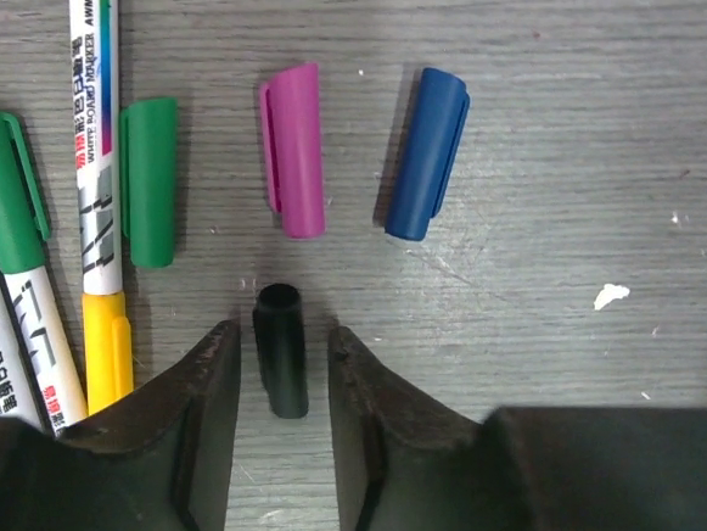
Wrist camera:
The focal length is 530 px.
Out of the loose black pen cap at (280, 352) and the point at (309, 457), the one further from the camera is the point at (309, 457).
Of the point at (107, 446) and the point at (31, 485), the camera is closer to the point at (31, 485).
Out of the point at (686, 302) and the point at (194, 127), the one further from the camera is the point at (686, 302).
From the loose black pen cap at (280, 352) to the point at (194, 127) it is 0.063 m.
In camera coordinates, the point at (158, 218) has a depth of 0.127 m.
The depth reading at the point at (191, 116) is 0.130 m.
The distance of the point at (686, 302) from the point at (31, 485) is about 0.179 m.
